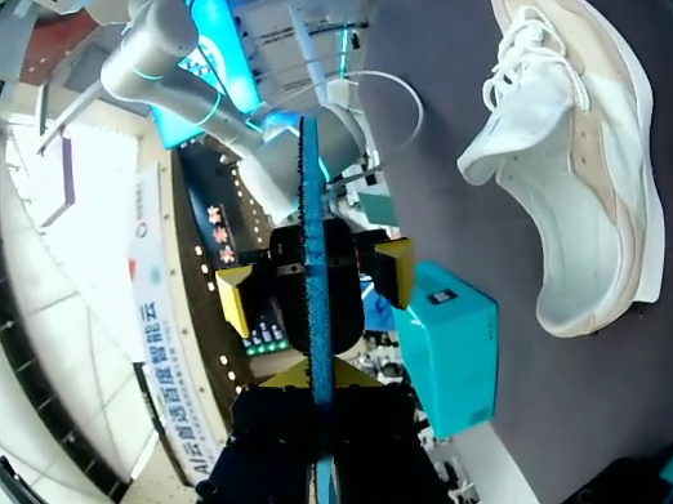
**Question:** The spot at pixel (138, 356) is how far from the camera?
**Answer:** Roughly 5.03 metres

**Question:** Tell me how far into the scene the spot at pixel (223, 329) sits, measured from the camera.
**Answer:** Roughly 6.69 metres

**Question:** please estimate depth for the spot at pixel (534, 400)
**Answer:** Roughly 0.30 metres

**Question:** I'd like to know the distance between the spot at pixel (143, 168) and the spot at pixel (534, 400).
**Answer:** Roughly 7.35 metres

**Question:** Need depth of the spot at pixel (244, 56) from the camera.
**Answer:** Roughly 1.16 metres

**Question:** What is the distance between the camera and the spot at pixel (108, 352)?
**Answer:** Roughly 4.21 metres

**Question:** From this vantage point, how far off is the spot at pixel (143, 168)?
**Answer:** Roughly 5.20 metres

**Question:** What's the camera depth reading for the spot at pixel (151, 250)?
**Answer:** Roughly 5.26 metres

